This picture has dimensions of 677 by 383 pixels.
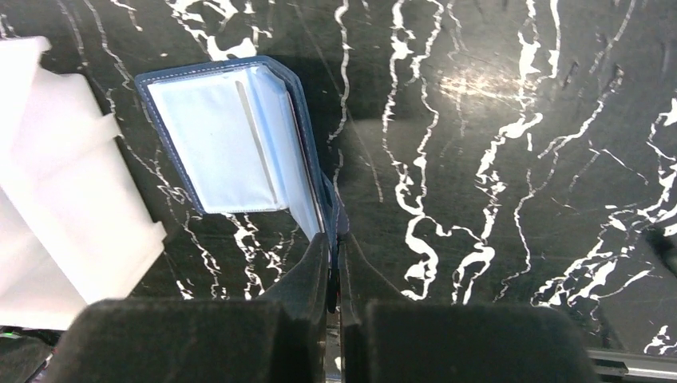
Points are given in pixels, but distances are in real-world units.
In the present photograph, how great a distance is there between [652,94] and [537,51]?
6.6 cm

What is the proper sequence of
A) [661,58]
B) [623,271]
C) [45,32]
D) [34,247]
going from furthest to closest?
[34,247] → [623,271] → [45,32] → [661,58]

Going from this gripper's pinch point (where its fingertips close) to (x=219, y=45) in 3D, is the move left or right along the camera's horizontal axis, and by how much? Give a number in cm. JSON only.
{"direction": "left", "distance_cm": 6.5}

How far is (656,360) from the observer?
294 millimetres

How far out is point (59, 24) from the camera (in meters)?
0.20

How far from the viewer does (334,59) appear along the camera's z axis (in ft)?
0.62

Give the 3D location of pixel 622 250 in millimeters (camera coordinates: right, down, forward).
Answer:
(195, 38, 236)

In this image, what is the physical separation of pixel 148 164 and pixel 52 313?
0.12 meters

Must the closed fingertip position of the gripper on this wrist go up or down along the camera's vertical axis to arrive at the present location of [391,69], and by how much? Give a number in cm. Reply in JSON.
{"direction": "up", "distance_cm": 8.8}

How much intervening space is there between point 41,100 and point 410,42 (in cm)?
20.0

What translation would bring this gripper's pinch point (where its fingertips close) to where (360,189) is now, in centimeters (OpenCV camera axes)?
(1.6, -2.3, 8.7)

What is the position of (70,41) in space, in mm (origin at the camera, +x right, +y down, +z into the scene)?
(-160, -92, 204)

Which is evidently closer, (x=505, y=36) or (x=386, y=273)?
(x=505, y=36)

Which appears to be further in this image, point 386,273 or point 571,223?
point 386,273

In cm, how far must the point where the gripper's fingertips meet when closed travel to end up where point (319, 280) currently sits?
5.8

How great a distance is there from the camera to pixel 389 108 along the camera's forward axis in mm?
201

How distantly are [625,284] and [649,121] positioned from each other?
0.430 feet

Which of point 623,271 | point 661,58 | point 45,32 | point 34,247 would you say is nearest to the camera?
point 661,58

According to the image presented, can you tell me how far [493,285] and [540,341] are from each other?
0.875 feet

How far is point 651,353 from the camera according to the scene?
290 millimetres

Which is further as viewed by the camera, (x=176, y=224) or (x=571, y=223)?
(x=176, y=224)

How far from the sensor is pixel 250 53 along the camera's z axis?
194 mm

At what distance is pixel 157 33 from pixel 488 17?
0.587 ft

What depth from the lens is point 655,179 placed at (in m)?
0.20

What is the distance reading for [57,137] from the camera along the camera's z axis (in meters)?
0.19

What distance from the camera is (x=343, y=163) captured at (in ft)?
0.74

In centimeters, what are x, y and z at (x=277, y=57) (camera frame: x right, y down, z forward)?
(-3.5, -7.7, 19.4)
